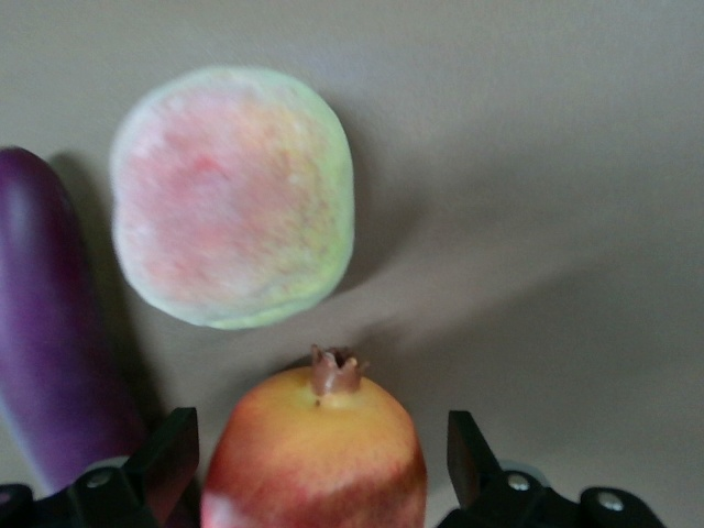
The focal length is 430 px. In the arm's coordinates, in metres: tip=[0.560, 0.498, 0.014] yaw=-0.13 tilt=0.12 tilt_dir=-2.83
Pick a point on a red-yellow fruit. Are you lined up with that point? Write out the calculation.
Red-yellow fruit: at (318, 451)
Spot straight below the gripper: (326, 420)
Error right in the picture ≈ 0.004 m
Error up in the picture ≈ 0.014 m (measured in the arm's xy plane; from this camera angle, the point appears below the landing spot)
Picture right, in the arm's axes = (cos(yaw), sin(yaw)) = (cos(-0.13), sin(-0.13)) = (0.992, -0.130)
Picture up, in the arm's axes = (-sin(yaw), cos(yaw)) = (0.130, 0.992)
Move = error right × picture right + error up × picture up = 0.004 × (0.992, -0.130) + 0.014 × (0.130, 0.992) = (0.006, 0.013) m
New position = tip + move = (0.560, 0.498) + (0.006, 0.013) = (0.566, 0.511) m
Distance to move = √(0.006² + 0.013²) = 0.014 m
Lined up (within 0.02 m)? 0.014 < 0.02, so yes
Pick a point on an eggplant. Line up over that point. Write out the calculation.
Eggplant: at (55, 340)
Spot straight below the gripper: (326, 420)
Error right in the picture ≈ -0.096 m
Error up in the picture ≈ 0.036 m
Picture right, in the arm's axes = (cos(yaw), sin(yaw)) = (cos(-0.13), sin(-0.13)) = (0.992, -0.130)
Picture up, in the arm's axes = (-sin(yaw), cos(yaw)) = (0.130, 0.992)
Move = error right × picture right + error up × picture up = -0.096 × (0.992, -0.130) + 0.036 × (0.130, 0.992) = (-0.091, 0.048) m
New position = tip + move = (0.560, 0.498) + (-0.091, 0.048) = (0.469, 0.546) m
Distance to move = √((-0.091)² + 0.048²) = 0.103 m
Lined up before the move (within 0.02 m)? 0.103 ≥ 0.02, so no
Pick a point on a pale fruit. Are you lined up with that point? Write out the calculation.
Pale fruit: at (232, 198)
Spot straight below the gripper: (326, 420)
Error right in the picture ≈ -0.012 m
Error up in the picture ≈ 0.086 m
Picture right, in the arm's axes = (cos(yaw), sin(yaw)) = (cos(-0.13), sin(-0.13)) = (0.992, -0.130)
Picture up, in the arm's axes = (-sin(yaw), cos(yaw)) = (0.130, 0.992)
Move = error right × picture right + error up × picture up = -0.012 × (0.992, -0.130) + 0.086 × (0.130, 0.992) = (-0.001, 0.087) m
New position = tip + move = (0.560, 0.498) + (-0.001, 0.087) = (0.559, 0.585) m
Distance to move = √((-0.001)² + 0.087²) = 0.087 m
Lined up (within 0.02 m)? 0.087 ≥ 0.02, so no
